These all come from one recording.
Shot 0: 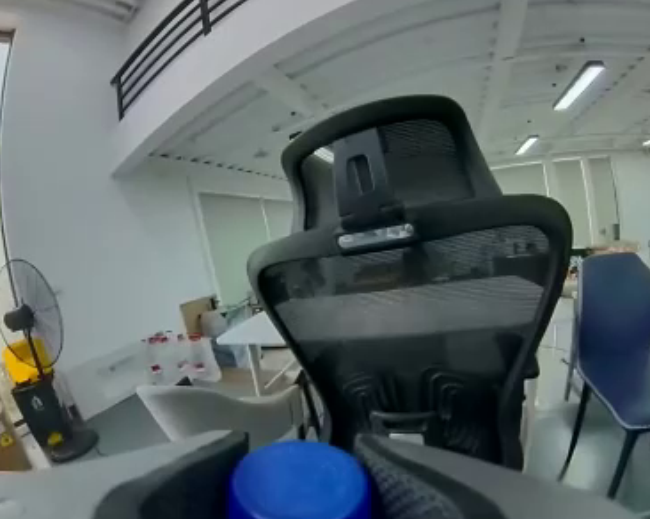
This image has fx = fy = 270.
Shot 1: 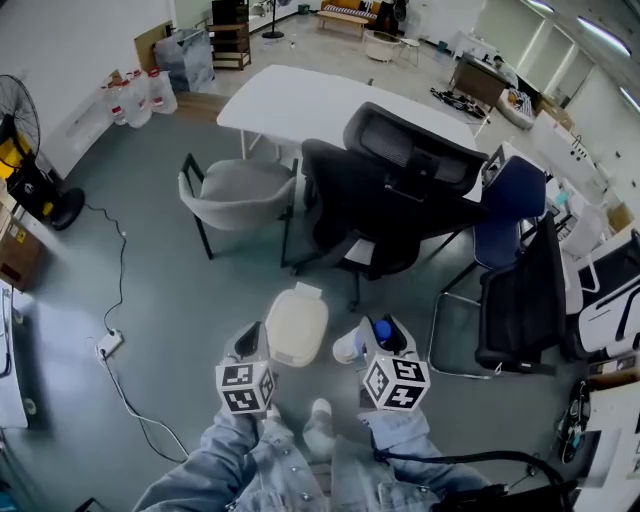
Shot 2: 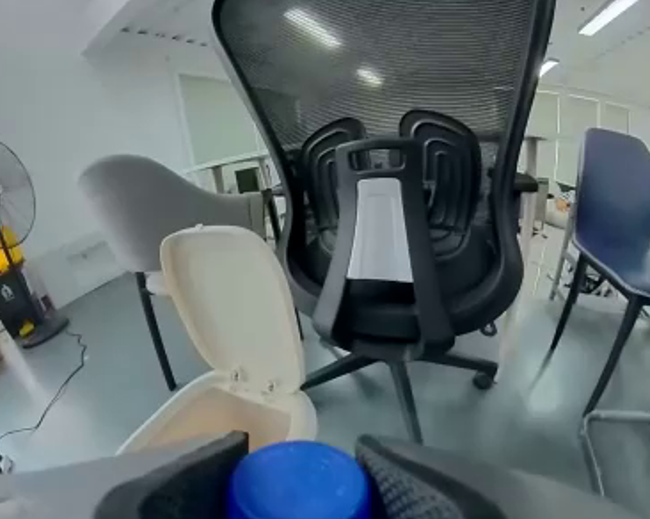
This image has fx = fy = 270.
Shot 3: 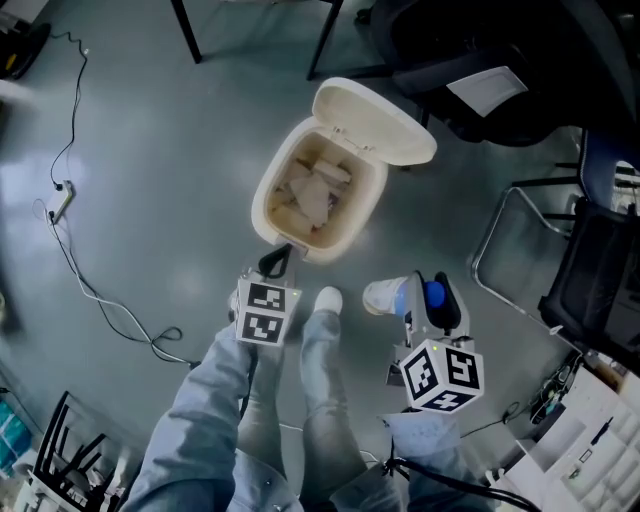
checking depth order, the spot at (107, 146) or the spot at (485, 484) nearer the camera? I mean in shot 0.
the spot at (485, 484)
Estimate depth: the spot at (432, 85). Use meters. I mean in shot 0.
2.84 metres
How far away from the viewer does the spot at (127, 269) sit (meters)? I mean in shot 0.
2.52 metres
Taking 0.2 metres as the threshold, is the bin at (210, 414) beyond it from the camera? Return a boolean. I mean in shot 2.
true
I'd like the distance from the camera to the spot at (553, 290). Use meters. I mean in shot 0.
0.32 metres
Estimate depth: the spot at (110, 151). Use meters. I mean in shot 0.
2.47 metres
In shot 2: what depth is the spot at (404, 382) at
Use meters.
0.65 metres
